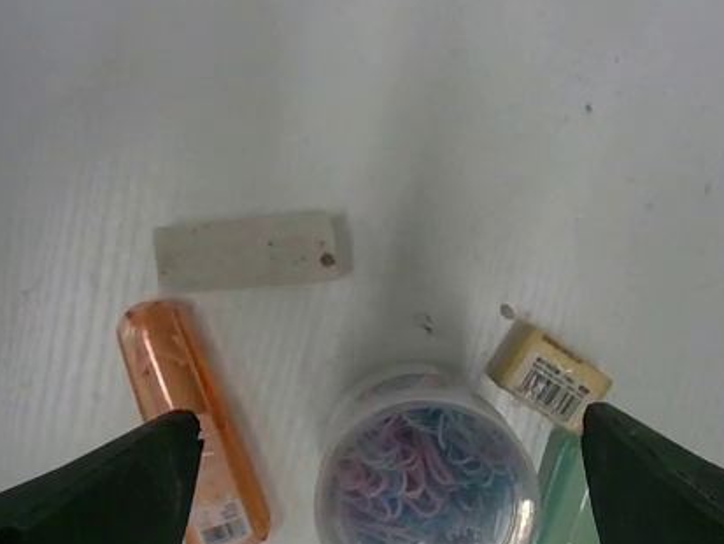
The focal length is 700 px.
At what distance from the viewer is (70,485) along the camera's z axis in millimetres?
103

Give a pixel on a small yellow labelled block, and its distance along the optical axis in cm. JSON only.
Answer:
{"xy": [549, 376], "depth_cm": 21.4}

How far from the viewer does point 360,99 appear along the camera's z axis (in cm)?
22.3

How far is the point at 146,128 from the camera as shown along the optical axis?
0.223 m

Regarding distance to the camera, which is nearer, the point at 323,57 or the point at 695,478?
the point at 695,478

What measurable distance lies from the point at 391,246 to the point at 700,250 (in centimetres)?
10.4

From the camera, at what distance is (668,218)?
0.225 meters

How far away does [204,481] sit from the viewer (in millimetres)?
215

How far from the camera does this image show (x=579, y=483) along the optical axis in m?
0.217

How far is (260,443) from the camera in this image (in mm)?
228

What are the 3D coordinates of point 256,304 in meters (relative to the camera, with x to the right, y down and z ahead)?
(-0.033, 0.011, 0.226)

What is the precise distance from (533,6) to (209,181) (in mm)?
116

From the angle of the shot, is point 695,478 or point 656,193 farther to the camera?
point 656,193

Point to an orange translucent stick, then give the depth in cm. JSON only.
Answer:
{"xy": [176, 358], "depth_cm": 21.7}

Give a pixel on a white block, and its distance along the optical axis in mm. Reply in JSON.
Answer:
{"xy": [255, 248], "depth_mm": 214}

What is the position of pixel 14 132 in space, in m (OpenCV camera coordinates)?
(-0.105, -0.042, 0.223)

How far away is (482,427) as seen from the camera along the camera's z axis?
180mm

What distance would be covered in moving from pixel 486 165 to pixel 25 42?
0.476 ft

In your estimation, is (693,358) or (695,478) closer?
(695,478)

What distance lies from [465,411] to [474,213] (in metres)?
0.073
